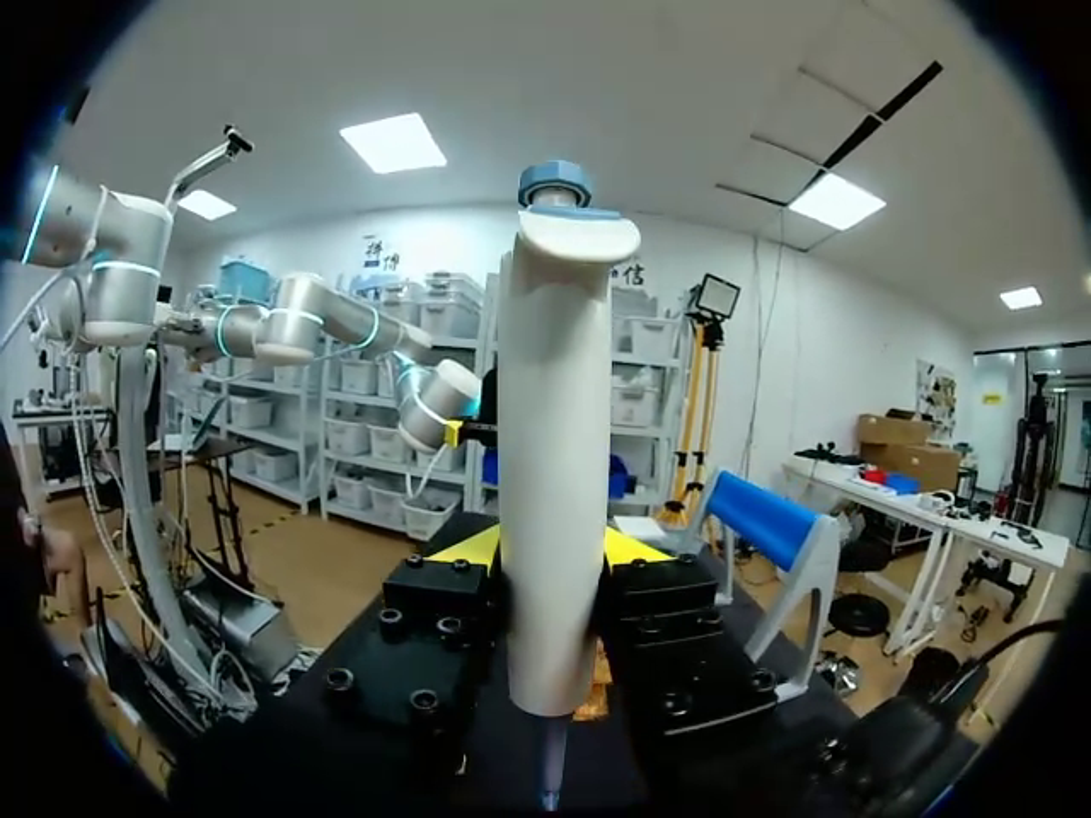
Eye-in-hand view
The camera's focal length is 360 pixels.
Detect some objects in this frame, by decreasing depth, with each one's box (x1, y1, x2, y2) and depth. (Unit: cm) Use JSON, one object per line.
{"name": "white plastic bin", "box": [254, 448, 298, 482], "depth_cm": 226.4}
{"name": "white plastic bin", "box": [228, 395, 273, 428], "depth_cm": 223.9}
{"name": "white plastic bin", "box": [234, 358, 273, 382], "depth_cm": 222.1}
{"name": "white plastic bin", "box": [334, 474, 372, 510], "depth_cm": 221.9}
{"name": "white plastic bin", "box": [341, 360, 378, 395], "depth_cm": 220.3}
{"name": "white plastic bin", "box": [377, 360, 394, 399], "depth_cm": 218.8}
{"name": "white plastic bin", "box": [416, 446, 465, 472], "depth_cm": 218.7}
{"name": "white plastic bin", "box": [368, 424, 409, 464], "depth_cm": 217.3}
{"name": "white plastic bin", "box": [326, 419, 370, 455], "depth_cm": 215.0}
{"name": "white plastic bin", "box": [368, 479, 406, 528], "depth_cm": 213.3}
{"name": "white plastic bin", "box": [421, 293, 481, 339], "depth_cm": 212.6}
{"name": "white plastic bin", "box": [424, 271, 484, 305], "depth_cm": 211.7}
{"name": "white plastic bin", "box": [629, 319, 675, 361], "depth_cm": 206.4}
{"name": "white plastic bin", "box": [610, 385, 660, 428], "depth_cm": 201.0}
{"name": "white plastic bin", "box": [402, 489, 462, 540], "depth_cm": 199.6}

